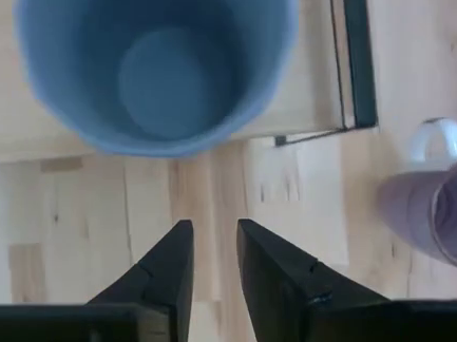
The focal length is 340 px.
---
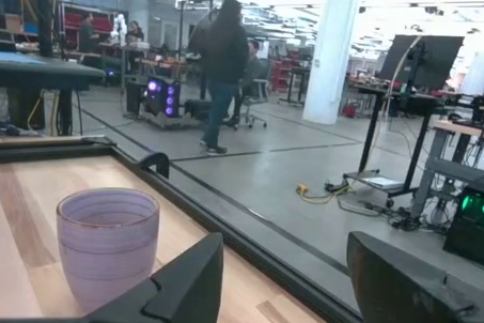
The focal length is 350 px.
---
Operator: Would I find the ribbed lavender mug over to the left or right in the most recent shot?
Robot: Left.
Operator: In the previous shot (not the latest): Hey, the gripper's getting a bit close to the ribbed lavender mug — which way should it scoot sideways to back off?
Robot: Left.
